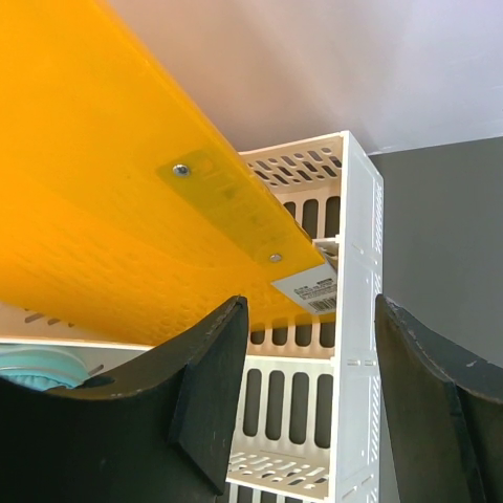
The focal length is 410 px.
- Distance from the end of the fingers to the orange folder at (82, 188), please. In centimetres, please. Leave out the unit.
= 14.4
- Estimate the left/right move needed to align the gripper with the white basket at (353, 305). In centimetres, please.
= right by 3.0
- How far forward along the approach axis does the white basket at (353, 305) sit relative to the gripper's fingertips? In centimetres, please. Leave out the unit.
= 7.3
